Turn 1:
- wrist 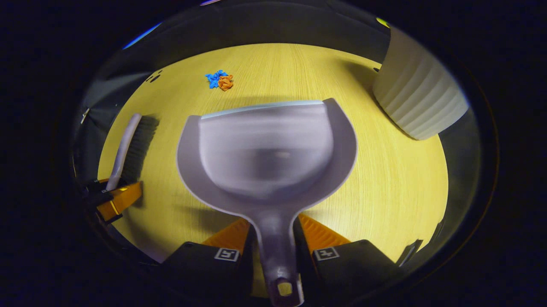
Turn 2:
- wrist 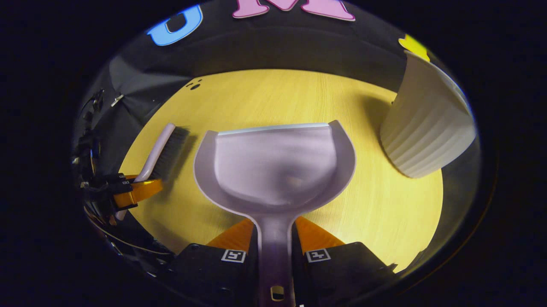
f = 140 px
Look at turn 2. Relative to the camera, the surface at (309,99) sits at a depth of 34.3 cm.
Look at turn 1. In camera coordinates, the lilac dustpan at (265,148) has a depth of 16.6 cm.
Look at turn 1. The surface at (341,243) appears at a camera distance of 7.5 cm.
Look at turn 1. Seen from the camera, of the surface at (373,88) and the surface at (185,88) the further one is the surface at (185,88).
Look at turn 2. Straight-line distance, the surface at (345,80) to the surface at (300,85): 19.1 cm.
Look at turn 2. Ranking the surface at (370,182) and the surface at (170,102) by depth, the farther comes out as the surface at (170,102).
